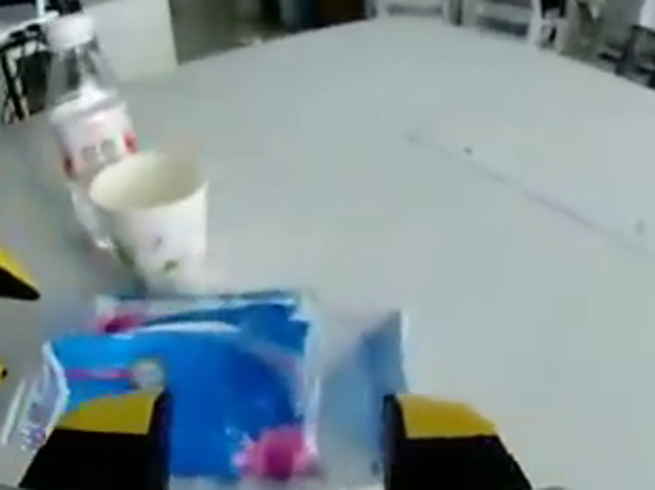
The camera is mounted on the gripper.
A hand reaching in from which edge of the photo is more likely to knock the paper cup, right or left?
Left
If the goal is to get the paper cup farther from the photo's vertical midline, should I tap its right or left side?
Right
